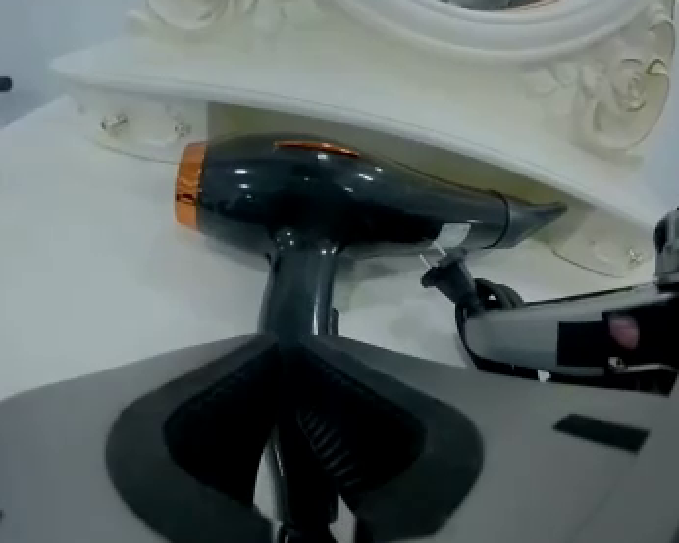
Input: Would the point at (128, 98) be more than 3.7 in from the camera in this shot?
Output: yes
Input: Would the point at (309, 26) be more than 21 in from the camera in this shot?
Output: no
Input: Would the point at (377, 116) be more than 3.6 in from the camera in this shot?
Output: yes
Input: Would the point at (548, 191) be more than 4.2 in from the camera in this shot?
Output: yes
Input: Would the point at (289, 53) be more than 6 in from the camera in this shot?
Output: yes
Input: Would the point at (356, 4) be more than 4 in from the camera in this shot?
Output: yes
